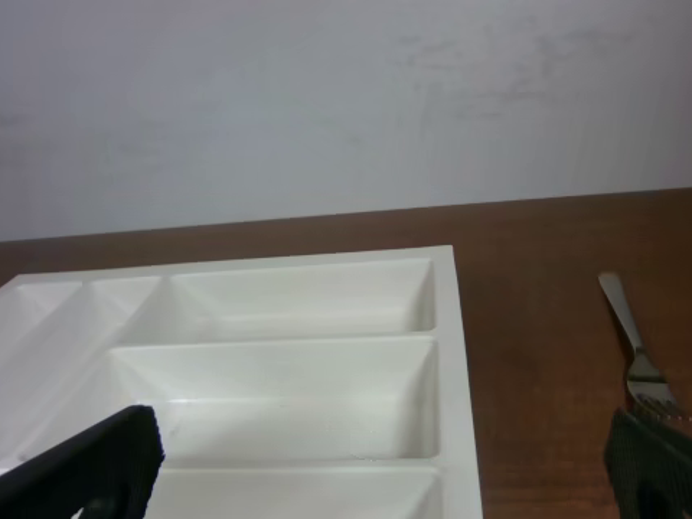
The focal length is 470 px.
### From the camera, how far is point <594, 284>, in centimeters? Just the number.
40.8

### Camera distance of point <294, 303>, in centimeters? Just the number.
43.1

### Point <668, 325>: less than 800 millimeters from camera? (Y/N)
Y.

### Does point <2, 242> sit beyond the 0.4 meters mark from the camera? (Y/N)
Y.

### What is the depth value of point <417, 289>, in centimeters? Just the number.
40.5

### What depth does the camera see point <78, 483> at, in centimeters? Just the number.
7.4

